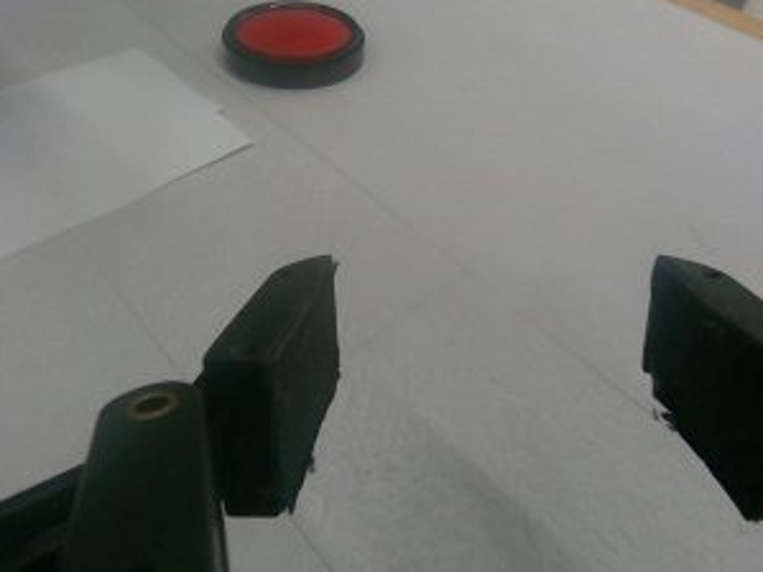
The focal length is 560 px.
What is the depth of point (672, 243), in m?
0.21
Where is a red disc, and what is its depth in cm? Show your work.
Pixel: (287, 31)
Edge pixels: (236, 33), (350, 33)
Size in pixels = 350 − 236 = 114 px
Actual size ≈ 5.6 cm
Distance from the camera = focal length × actual size ÷ size in pixels = 560 × 5.6 ÷ 114 = 27.5 cm
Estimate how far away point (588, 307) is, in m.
0.19
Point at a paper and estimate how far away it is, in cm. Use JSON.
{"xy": [31, 157], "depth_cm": 21.1}
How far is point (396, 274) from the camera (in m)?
0.19
